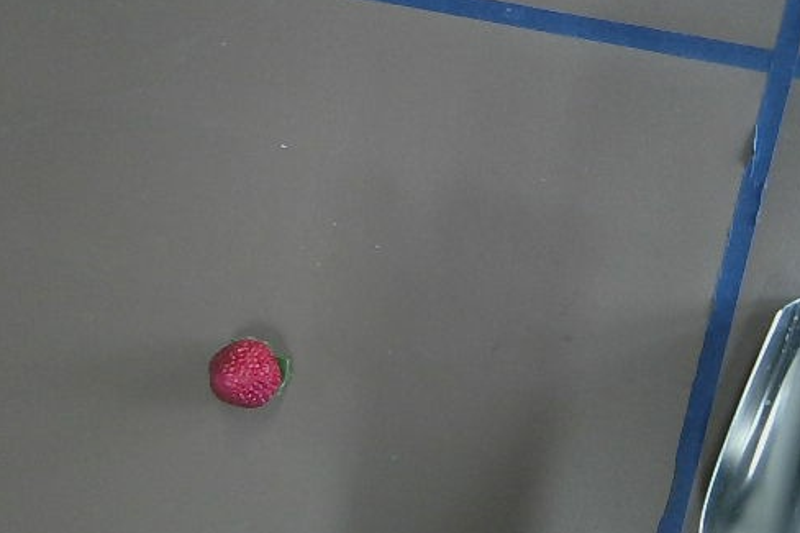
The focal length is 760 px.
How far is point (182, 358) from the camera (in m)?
0.37
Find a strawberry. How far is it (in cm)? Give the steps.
Location: (246, 373)
Edge pixels: (218, 353), (276, 395)
Apparent span = sqrt((276 - 218)^2 + (395 - 353)^2) = 72 px
Physical span: about 3.2 cm
Depth = focal length * physical span / apparent span = 760 * 3.2 / 72 = 33.8 cm
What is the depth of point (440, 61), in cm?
35.3
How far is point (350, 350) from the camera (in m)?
0.36
